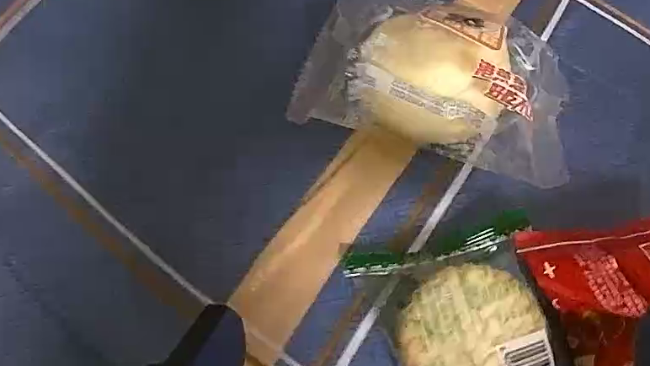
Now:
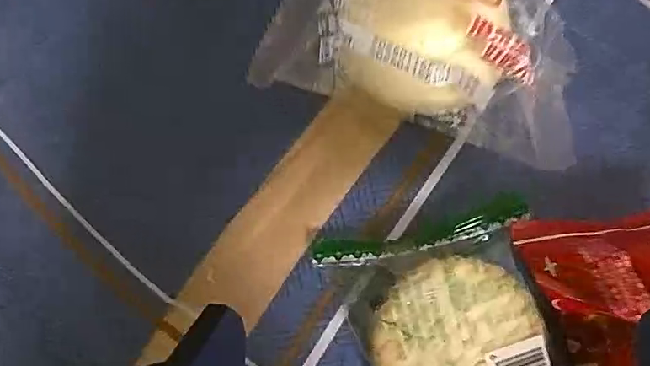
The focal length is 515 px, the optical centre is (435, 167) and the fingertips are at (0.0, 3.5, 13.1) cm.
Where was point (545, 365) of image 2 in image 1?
[547, 355]
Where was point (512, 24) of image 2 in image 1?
[511, 64]
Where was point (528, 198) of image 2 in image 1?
[529, 213]
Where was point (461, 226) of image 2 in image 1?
[473, 238]
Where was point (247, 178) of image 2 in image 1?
[282, 201]
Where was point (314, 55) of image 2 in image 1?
[343, 95]
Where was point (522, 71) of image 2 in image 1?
[520, 105]
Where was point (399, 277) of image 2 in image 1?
[421, 282]
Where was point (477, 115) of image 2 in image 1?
[484, 143]
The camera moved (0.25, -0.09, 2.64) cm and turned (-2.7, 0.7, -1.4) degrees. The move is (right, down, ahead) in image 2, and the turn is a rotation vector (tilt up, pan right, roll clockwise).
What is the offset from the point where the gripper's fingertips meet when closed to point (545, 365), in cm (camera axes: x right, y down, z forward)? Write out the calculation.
Same point in image 1: (547, 355)
Lens distortion: large, but it has little effect on this depth
With the camera's turn undone = (547, 355) rotated by (2.7, -0.7, 1.4) degrees = (534, 330)
Shift in y = 330 − 365 = -35 px
Pixels from centre = 330 − 167 = 163 px
Depth = (focal length × move down − pixels from centre × move ahead) ÷ shift = (515 × (-0.09) − 163 × 2.64) ÷ (-35) = (-46.35 − 430.32) ÷ (-35) = -476.67 ÷ (-35) = 13.6 cm
Right of the camera ≈ 3.1 cm
Down from the camera ≈ 5.6 cm
From the fingertips = (right, down, depth) − fingertips = (3.1, 5.6, 13.6) − (0.0, 3.5, 13.1) = (3.1, 2.1, 0.5) cm
Is that point where the fingertips would close? no
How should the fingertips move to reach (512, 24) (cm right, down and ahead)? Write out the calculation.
Same point in image 1: (511, 64)
Lens distortion: too large to triangulate
Estimated depth ≈ 15.1 cm
Right of the camera = (x − centre x) × depth ÷ focal length = (512 − 435) × 15.1 ÷ 515 = 2.3 cm
Down from the camera = (y − centre y) × depth ÷ focal length = (24 − 167) × 15.1 ÷ 515 = -4.2 cm
From the fingertips = (right, down, depth) − fingertips = (2.3, -4.2, 15.1) − (0.0, 3.5, 13.1) = (2.3, -7.7, 2.0) cm
Is that point where the fingertips would close? no
